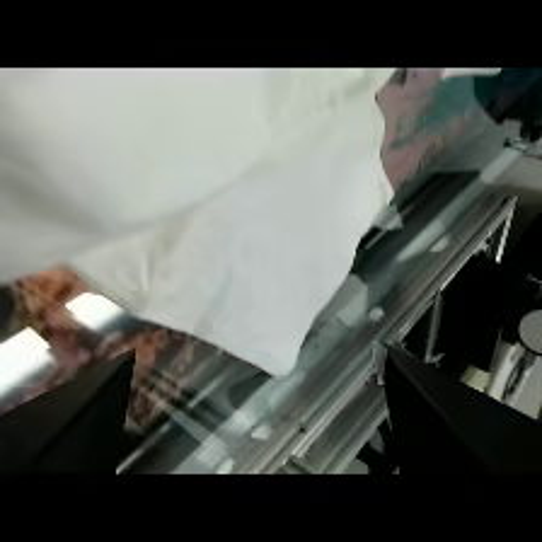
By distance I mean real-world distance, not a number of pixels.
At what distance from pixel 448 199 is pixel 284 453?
0.335 metres

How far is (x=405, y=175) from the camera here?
1.895ft

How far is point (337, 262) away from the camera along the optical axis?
458mm

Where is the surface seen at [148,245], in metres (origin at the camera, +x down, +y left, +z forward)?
(-0.017, 0.052, 0.293)

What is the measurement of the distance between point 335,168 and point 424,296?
0.306 metres

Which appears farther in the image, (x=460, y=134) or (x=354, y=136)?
(x=460, y=134)

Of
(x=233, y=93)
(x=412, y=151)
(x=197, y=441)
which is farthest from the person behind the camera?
(x=412, y=151)

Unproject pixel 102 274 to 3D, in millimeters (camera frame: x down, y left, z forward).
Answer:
(-3, 72, 278)

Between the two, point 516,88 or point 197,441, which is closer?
point 197,441

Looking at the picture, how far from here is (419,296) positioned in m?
0.656

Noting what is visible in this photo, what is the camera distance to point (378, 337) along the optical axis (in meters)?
0.610

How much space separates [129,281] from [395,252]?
34.7cm

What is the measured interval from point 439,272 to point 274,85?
43.0cm

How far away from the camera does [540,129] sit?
0.764m

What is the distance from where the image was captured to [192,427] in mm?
404

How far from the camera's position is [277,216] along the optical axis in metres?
0.369

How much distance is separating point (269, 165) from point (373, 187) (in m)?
0.144

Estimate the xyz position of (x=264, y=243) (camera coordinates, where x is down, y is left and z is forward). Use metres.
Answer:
(-0.024, -0.008, 0.369)

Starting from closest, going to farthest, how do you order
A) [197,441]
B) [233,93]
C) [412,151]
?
[233,93] → [197,441] → [412,151]

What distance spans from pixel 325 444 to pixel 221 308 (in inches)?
9.80

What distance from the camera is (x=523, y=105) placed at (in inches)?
29.62

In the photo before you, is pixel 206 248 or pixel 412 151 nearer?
pixel 206 248

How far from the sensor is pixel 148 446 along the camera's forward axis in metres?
0.377
